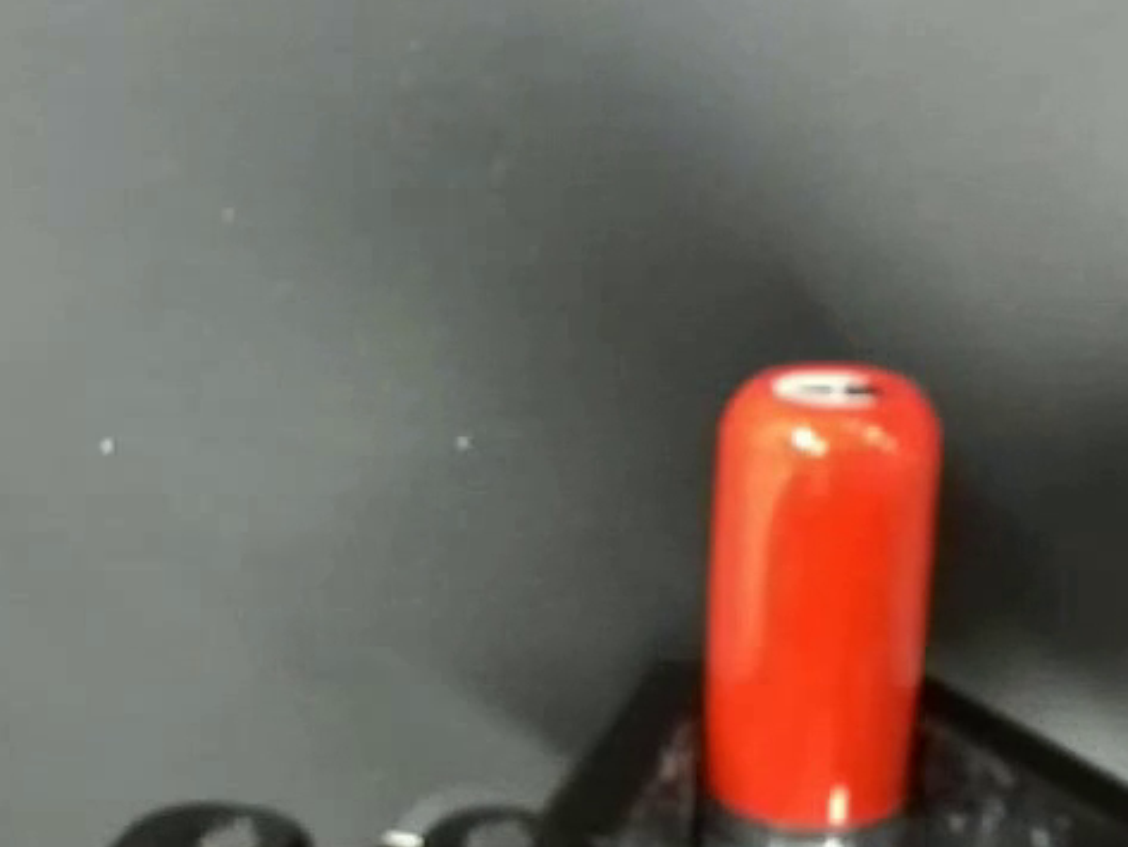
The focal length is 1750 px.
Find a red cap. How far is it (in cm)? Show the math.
Pixel: (833, 440)
Edges: (801, 829), (835, 365)
Span in pixels = sqrt((835 - 801)^2 + (829 - 365)^2) = 465 px
True span ≈ 3.9 cm
Distance from the camera = focal length * true span / span in pixels = 1750 * 3.9 / 465 = 14.7 cm
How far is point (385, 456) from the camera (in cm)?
17.4
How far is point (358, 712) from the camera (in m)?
0.18
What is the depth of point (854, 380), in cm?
14.4
